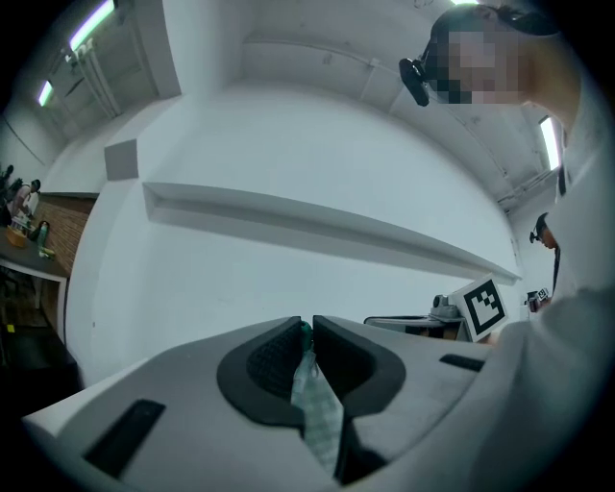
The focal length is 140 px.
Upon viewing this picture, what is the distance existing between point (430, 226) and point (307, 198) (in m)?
0.749

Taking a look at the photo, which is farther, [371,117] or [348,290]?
[371,117]

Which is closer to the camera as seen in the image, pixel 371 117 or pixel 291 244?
pixel 291 244

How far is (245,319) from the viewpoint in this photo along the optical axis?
542 millimetres

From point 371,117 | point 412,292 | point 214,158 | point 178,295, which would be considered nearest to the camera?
point 178,295

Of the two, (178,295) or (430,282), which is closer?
(178,295)

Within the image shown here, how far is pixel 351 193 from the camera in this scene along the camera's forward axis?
2.120ft

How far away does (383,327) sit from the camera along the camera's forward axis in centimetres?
16.7

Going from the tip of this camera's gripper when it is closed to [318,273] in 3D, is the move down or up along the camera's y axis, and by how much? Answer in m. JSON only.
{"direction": "down", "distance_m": 0.075}

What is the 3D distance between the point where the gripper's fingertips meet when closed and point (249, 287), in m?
0.556

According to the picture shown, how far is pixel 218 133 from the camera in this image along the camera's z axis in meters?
0.643

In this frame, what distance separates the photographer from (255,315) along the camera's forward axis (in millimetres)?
555

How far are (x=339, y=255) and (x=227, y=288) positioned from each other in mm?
544

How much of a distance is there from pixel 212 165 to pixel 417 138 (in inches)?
77.58

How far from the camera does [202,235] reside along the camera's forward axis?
2.015 feet

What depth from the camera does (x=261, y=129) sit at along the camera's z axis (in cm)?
70.2

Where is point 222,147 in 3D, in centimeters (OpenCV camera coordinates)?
(-43.8, -51.1, 60.8)

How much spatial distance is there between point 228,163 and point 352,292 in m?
0.848

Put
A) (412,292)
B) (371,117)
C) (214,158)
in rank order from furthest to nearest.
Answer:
(371,117) > (412,292) > (214,158)

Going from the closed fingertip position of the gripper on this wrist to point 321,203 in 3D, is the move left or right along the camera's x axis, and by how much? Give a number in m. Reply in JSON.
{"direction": "right", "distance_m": 0.054}

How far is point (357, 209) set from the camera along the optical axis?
24.41 inches

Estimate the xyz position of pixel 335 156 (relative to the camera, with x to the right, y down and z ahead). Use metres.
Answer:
(0.161, -0.496, 0.722)

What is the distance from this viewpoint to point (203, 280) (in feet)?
1.830

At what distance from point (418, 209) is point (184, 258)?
1.273 m

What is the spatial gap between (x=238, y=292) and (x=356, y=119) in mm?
1502

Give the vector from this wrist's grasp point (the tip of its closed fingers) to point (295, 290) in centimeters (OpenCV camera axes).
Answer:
(-5.7, 14.5, 50.8)

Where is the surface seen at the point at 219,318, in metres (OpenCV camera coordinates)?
(-0.368, 0.309, 0.522)
